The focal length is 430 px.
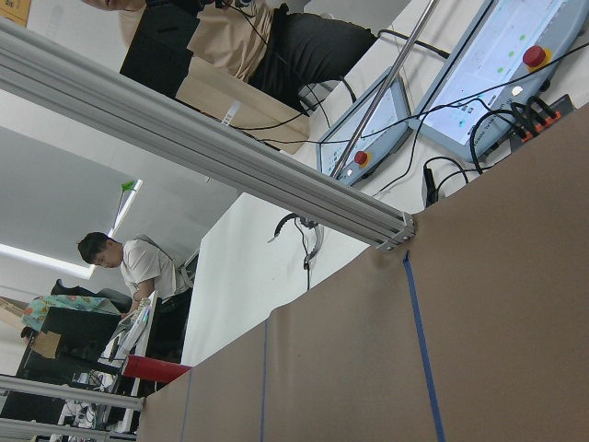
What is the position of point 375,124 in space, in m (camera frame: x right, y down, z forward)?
(0.178, -0.210, 0.944)

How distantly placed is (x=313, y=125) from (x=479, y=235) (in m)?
0.83

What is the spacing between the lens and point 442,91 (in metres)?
0.79

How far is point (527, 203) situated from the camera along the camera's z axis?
481 millimetres

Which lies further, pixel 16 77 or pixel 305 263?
pixel 305 263

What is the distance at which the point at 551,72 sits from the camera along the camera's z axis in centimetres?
60.7

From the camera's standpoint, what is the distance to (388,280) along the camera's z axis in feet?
2.06

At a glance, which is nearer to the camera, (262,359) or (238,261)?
(262,359)

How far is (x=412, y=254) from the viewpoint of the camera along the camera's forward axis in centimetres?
60.4

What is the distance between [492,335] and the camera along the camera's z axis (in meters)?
0.46

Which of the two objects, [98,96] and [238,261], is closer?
[98,96]

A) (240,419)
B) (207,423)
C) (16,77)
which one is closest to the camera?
(16,77)

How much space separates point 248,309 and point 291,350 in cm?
47.1

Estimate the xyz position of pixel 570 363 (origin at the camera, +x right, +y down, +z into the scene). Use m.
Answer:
(0.252, 0.132, 0.389)

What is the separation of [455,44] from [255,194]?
57.9 cm

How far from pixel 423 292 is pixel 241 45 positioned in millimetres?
1185

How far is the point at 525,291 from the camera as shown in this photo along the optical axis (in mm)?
448

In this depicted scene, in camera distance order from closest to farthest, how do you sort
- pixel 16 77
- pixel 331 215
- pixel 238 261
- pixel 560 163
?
pixel 16 77
pixel 560 163
pixel 331 215
pixel 238 261

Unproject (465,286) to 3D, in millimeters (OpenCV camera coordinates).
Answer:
(204, 81, 513)

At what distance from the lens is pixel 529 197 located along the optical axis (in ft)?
1.58

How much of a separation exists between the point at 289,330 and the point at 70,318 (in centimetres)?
162.0

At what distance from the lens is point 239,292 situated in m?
1.33

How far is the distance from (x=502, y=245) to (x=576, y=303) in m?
0.10
